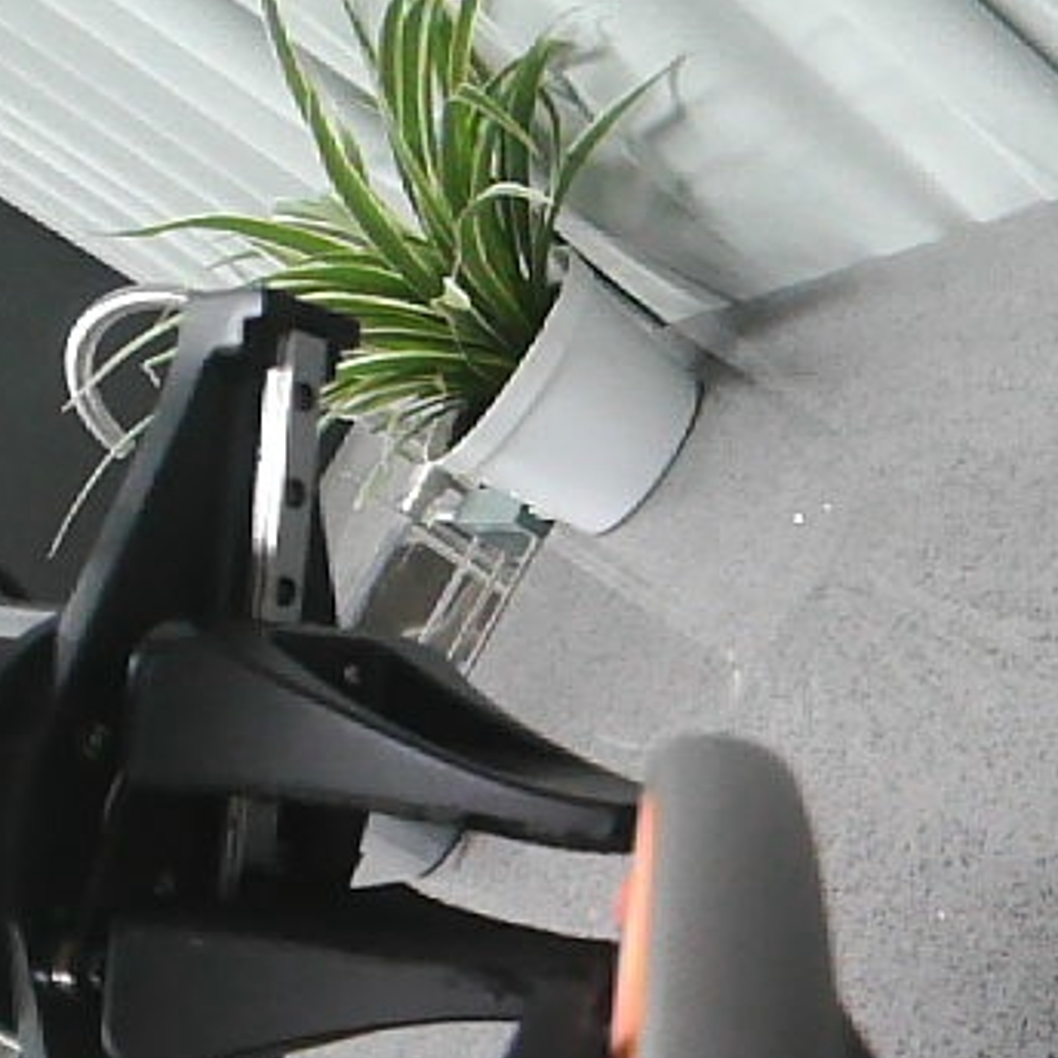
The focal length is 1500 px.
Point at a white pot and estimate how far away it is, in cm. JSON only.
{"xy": [564, 404], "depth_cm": 99.1}
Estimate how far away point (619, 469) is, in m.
1.036
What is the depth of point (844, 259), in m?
0.961
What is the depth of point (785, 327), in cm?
101.7
